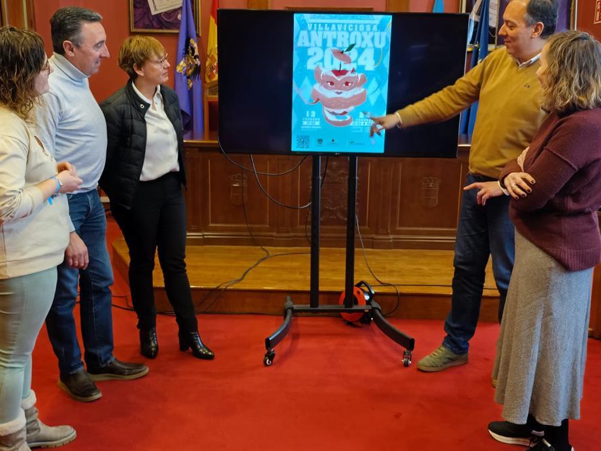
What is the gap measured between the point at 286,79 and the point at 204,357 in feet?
4.36

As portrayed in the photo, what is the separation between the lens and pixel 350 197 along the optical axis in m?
3.06

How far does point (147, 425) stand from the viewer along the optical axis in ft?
7.84

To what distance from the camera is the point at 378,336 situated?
3257 mm

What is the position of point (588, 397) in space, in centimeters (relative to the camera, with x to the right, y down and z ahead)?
(119, 71, 265)

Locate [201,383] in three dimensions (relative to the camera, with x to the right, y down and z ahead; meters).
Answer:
(-0.42, 0.67, 2.72)

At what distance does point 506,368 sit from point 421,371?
2.57 ft

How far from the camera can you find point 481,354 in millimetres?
3050

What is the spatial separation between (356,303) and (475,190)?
102 cm

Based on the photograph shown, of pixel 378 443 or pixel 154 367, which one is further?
pixel 154 367

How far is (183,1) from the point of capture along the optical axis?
574cm

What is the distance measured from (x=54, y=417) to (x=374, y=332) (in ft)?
5.23

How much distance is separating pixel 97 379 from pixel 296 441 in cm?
96

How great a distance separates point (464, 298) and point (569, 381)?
2.54ft

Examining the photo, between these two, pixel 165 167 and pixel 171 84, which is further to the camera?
pixel 171 84

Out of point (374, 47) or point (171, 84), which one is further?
point (171, 84)

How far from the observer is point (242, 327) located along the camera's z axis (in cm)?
336

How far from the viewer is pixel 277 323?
3440mm

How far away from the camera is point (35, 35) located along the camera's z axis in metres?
1.83

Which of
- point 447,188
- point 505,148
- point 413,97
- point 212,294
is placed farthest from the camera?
point 447,188

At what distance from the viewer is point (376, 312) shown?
3.24 metres

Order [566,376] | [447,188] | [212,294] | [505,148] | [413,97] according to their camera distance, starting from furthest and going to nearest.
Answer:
[447,188], [212,294], [413,97], [505,148], [566,376]

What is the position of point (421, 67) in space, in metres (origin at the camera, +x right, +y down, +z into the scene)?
(0.54, -0.71, 2.89)
